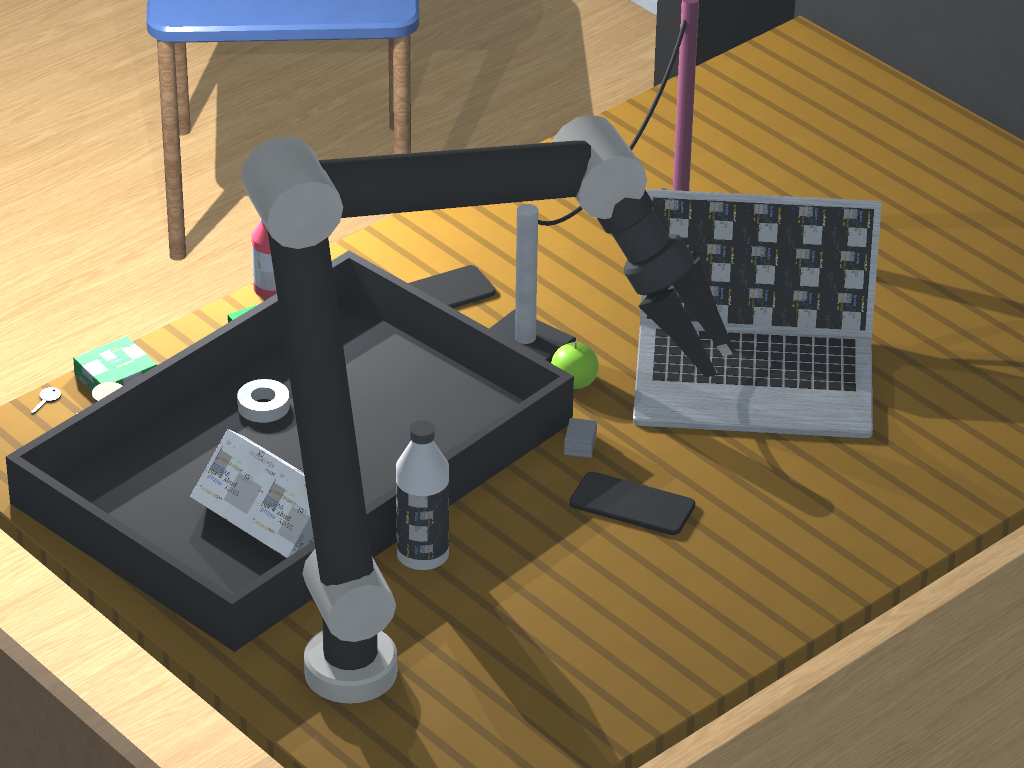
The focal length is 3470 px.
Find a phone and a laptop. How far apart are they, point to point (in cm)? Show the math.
Phone: at (632, 503), depth ≈ 430.1 cm
Laptop: at (772, 317), depth ≈ 457.1 cm
Offset in the image plane ≈ 30.5 cm
Depth offset = 457.1 − 430.1 = 27.0 cm
Total distance = √(offset in the image plane² + depth offset²) = √(30.5² + 27.0²) = 40.7 cm
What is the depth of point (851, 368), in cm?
451.7
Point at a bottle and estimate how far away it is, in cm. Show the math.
Position in the image: (422, 501)
Edge pixels: (396, 495), (448, 495)
Apparent size = 448 − 396 = 52 px
Actual size ≈ 6.2 cm
Depth = focal length × actual size / apparent size = 3470 × 6.2 / 52 = 413.7 cm
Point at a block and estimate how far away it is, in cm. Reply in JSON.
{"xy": [580, 437], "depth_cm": 437.6}
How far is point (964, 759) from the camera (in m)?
4.90
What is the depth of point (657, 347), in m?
4.55
